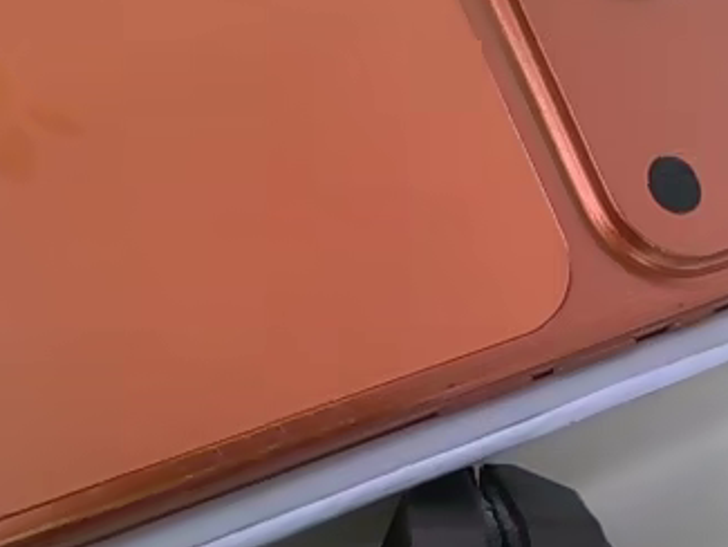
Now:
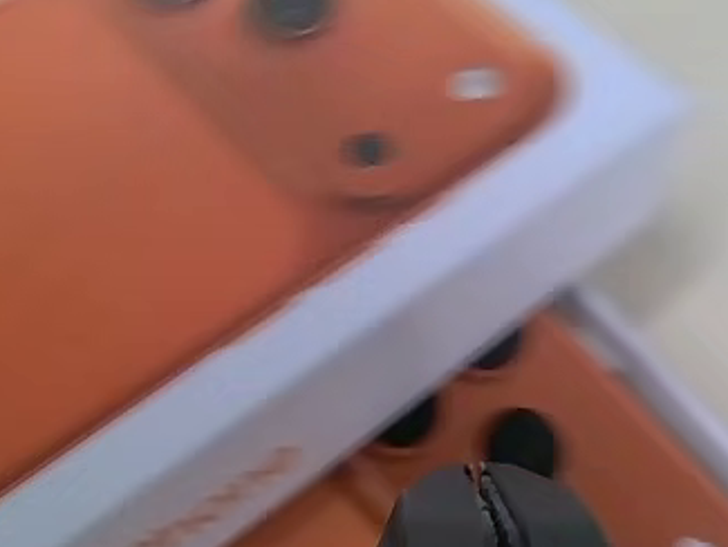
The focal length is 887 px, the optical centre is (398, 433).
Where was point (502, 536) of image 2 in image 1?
on the gripper
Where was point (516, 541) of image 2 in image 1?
on the gripper
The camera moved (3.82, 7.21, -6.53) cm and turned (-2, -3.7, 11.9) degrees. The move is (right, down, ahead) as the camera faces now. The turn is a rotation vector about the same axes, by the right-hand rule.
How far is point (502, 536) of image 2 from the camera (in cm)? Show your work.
Same point in image 1: it moves with the camera, so can't triangulate
Depth ≈ 7.7 cm
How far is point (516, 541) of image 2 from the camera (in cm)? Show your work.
Same point in image 1: it moves with the camera, so can't triangulate
Depth ≈ 7.5 cm
